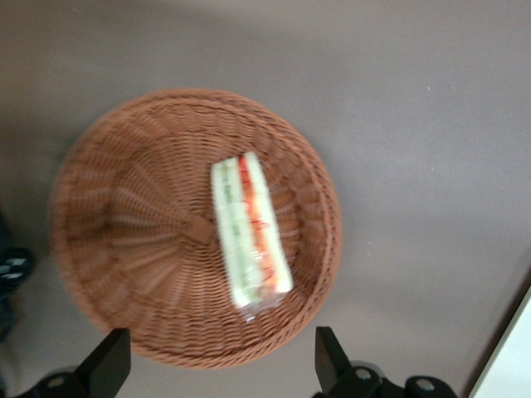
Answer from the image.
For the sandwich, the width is 52 mm.
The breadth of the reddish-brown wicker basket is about 285 mm.
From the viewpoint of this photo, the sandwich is 278 mm away.
